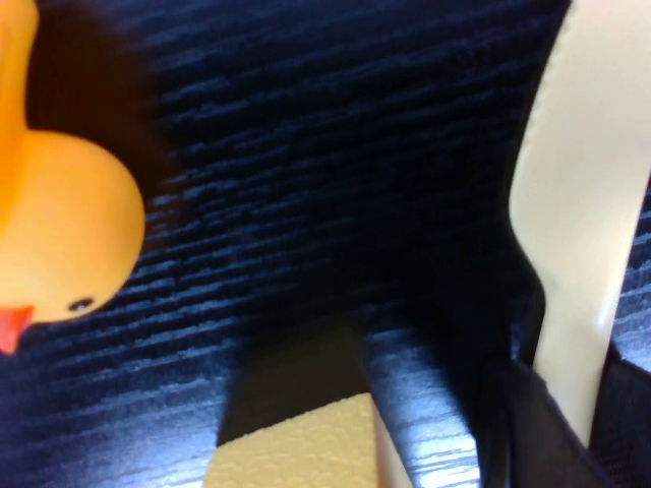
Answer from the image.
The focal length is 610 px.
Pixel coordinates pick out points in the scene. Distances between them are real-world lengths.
Query: Report the point-to-point distance between point (602,370) and point (620,407).
Result: about 0.9 cm
Query: From where this photo was taken, how far away is point (490,447)?
Result: about 10.5 cm
Query: distance from camera to point (602,370)?
Result: about 10.9 cm
Query: Depth of point (644,470) from the viewer?
Result: about 9.6 cm
Query: Point (640,393) farther than point (534,467) by?
Result: about 2.1 cm
Query: Depth of point (620,407) from the viewer?
Result: about 10.2 cm
Query: How far away from the viewer does point (483,441) sit?
Result: about 11.2 cm
